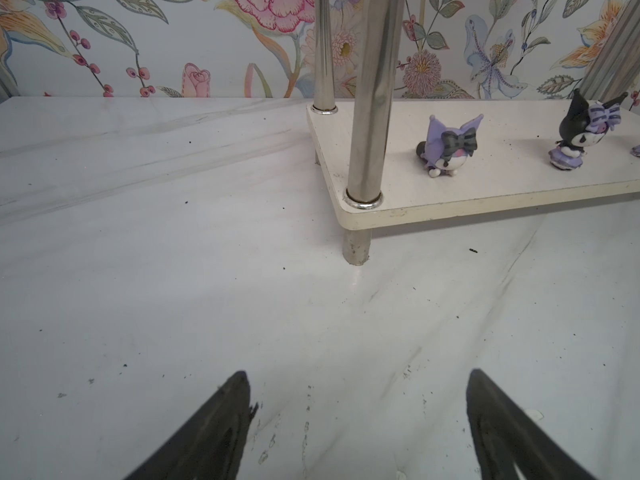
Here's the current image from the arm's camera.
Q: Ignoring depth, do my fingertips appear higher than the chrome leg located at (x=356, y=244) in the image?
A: no
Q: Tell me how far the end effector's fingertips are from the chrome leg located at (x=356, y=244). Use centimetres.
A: 13.9 cm
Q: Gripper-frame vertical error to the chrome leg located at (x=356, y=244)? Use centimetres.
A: 2.1 cm down
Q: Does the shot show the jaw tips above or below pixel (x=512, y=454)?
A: above
